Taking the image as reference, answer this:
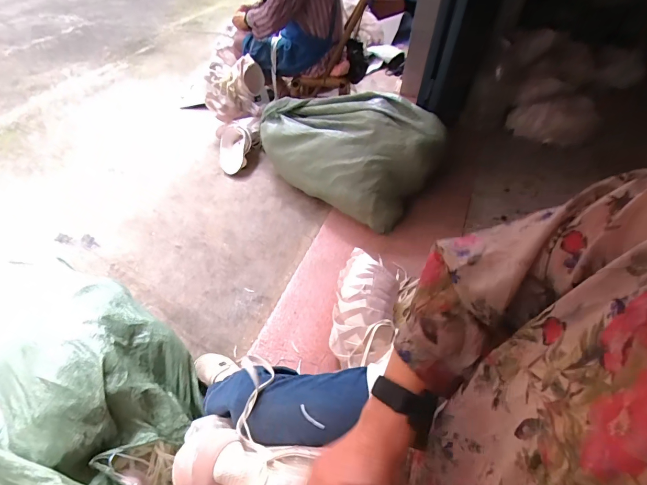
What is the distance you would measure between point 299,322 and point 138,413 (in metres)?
0.47

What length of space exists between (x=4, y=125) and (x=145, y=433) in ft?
7.64

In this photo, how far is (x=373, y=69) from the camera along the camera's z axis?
2489 millimetres

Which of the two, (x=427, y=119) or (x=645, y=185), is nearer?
(x=645, y=185)

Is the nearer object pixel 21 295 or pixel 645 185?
pixel 645 185

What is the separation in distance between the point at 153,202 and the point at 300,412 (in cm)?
132.8

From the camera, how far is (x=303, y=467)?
0.41 m

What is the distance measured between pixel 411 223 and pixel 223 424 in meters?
0.97

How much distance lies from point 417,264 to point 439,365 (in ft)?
2.79

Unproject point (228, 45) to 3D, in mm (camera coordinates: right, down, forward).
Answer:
(-488, -1016, 1741)

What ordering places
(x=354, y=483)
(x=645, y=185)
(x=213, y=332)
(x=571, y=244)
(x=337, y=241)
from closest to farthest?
(x=645, y=185)
(x=571, y=244)
(x=354, y=483)
(x=213, y=332)
(x=337, y=241)

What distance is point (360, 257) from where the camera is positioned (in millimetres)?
1048

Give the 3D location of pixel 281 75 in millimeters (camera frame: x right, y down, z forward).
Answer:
(-210, -845, 1712)

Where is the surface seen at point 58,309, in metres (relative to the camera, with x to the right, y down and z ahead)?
(-0.590, 0.150, 0.755)

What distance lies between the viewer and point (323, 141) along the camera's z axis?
1.24 m

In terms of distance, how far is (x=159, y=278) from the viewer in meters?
1.19

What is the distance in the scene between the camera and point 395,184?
1.23 meters

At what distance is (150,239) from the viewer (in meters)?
1.33

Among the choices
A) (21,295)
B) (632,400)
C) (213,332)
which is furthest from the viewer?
(213,332)

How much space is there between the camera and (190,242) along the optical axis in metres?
1.30

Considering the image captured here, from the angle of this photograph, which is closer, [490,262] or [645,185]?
[645,185]

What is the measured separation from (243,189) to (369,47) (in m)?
1.77

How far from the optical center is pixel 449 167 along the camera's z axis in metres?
1.36
